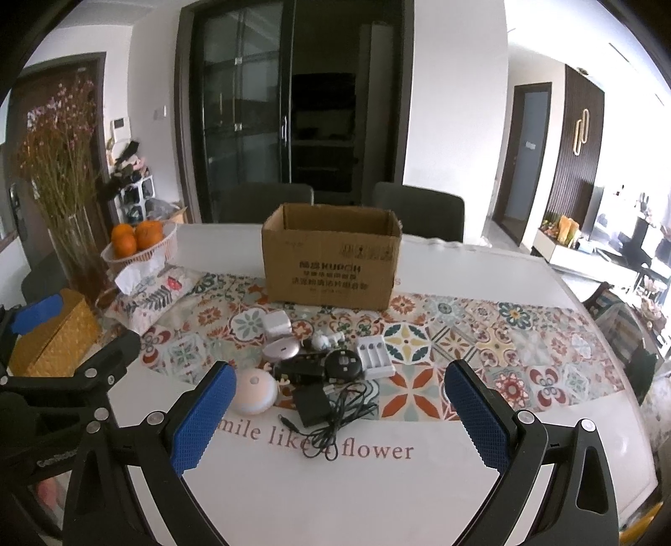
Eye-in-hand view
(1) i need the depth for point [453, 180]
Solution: In this image, the depth of point [453, 180] is roughly 138.8 centimetres.
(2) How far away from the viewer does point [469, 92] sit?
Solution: The camera depth at point [469, 92] is 103.7 centimetres.
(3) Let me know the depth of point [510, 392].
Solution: From the lens, point [510, 392] is about 33.2 centimetres away.
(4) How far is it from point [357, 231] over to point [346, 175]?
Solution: Going straight from point [357, 231] to point [346, 175] covers 199.7 centimetres.
